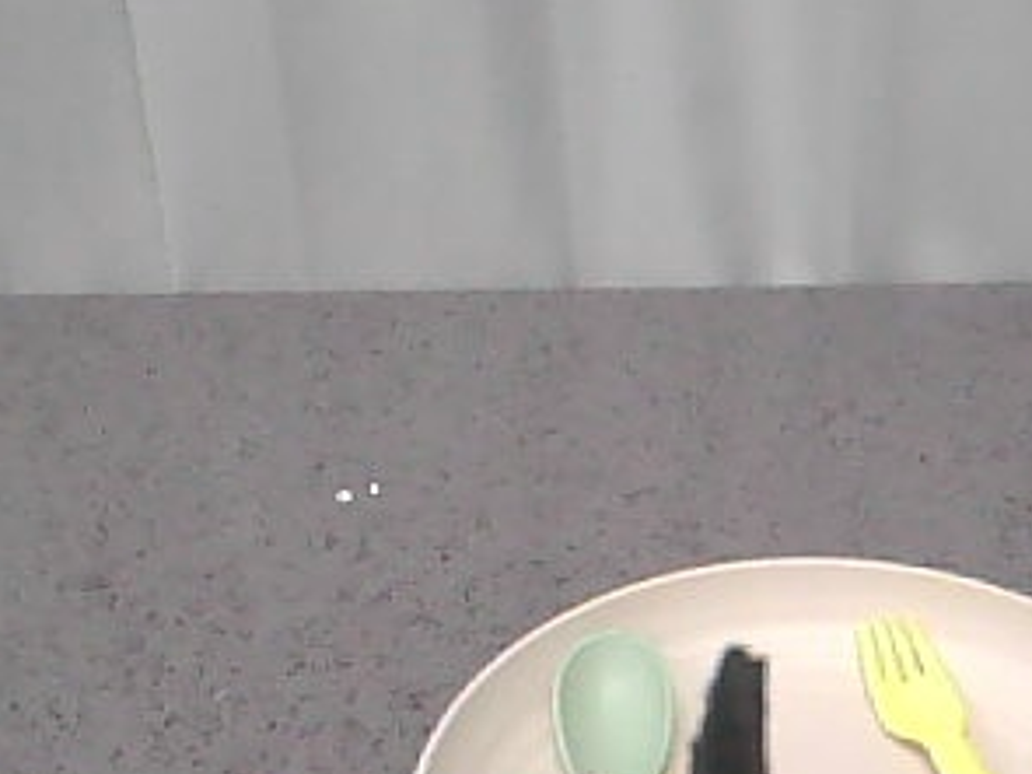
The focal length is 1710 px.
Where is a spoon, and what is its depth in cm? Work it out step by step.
Location: (613, 688)
Endpoints: (557, 726), (673, 726)
Size in the image = 673 - 557 = 116 px
Real size: about 3.4 cm
Depth = focal length * real size / size in the image = 1710 * 3.4 / 116 = 50.1 cm
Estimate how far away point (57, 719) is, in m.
0.530
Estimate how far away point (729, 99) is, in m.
0.742
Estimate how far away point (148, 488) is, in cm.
64.2
